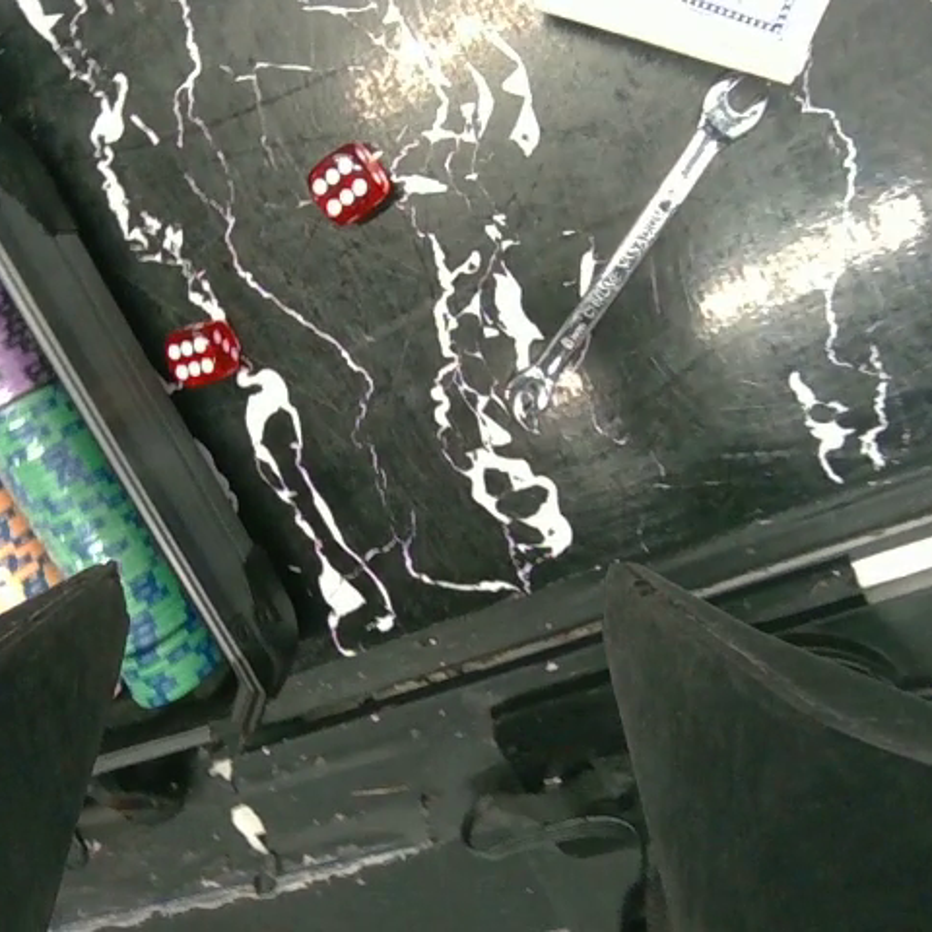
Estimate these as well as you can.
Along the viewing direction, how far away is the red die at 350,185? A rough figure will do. Close to 25 cm.
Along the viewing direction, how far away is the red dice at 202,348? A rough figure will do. Close to 27 cm.
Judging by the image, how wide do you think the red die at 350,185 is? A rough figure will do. Best guess: 2 cm.
